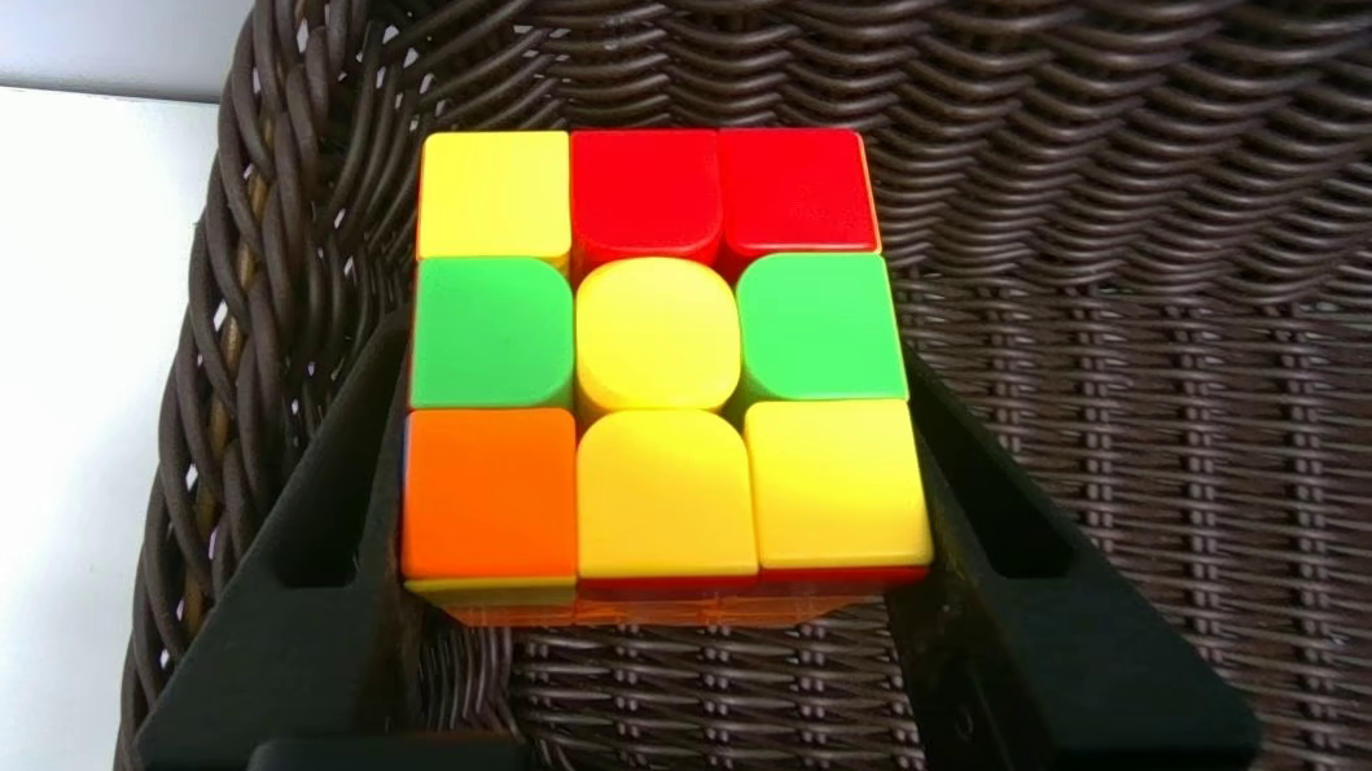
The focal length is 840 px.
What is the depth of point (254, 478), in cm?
11.0
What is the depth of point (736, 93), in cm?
14.9
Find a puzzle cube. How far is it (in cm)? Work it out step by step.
Position in the image: (656, 362)
Endpoints: (577, 337), (740, 331)
Apparent span = sqrt((740 - 577)^2 + (337 - 331)^2) = 163 px
Actual span: about 1.9 cm
Distance from the camera = focal length * actual span / apparent span = 840 * 1.9 / 163 = 9.8 cm
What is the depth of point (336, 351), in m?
0.13
